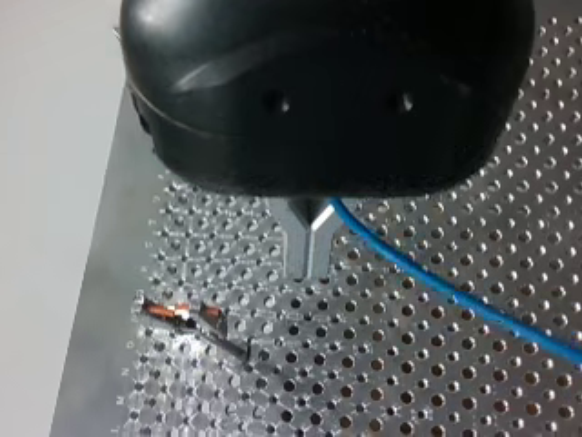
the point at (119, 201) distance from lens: 17.9 inches.
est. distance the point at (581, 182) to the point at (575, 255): 2.2 inches.
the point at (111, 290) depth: 16.8 inches.
